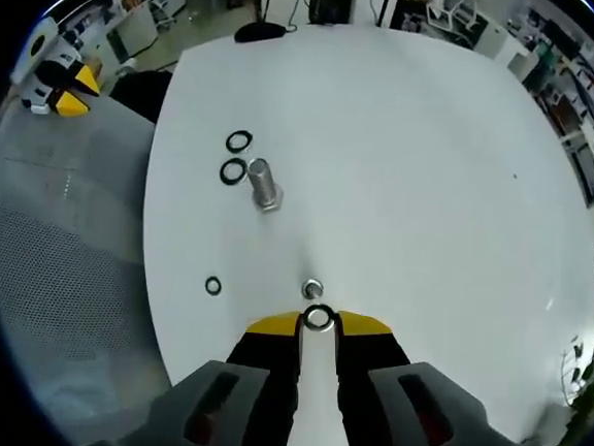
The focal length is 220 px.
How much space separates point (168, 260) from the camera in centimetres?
21.5

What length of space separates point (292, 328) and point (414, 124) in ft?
1.015

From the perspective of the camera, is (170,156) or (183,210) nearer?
(183,210)

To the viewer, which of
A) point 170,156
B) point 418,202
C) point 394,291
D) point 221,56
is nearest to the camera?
point 394,291

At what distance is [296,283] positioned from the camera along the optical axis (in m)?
0.206

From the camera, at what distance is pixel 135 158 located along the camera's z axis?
0.854ft

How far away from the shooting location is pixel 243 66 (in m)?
0.308

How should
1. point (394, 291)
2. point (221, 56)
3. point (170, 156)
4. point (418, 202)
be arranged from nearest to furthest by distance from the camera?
1. point (394, 291)
2. point (418, 202)
3. point (170, 156)
4. point (221, 56)

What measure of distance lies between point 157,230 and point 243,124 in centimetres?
17.5

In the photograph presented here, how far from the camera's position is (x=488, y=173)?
239 millimetres

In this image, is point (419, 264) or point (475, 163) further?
point (475, 163)

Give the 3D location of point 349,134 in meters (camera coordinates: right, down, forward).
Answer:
(0.065, -0.111, 0.255)

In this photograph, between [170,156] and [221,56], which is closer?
[170,156]

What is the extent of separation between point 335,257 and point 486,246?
212mm

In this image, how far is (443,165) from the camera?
24.2 cm

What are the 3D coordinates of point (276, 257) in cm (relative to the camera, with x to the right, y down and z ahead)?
(-2.0, 3.4, 21.4)

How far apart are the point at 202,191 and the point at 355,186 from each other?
0.175 metres

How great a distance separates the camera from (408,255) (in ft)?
0.689

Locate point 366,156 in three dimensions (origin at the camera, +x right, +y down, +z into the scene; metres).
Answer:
(0.083, -0.080, 0.245)

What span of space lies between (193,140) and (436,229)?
1.085 feet

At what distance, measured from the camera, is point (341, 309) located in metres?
0.197

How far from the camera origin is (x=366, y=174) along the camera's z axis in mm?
238

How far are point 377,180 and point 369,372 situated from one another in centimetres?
21.6
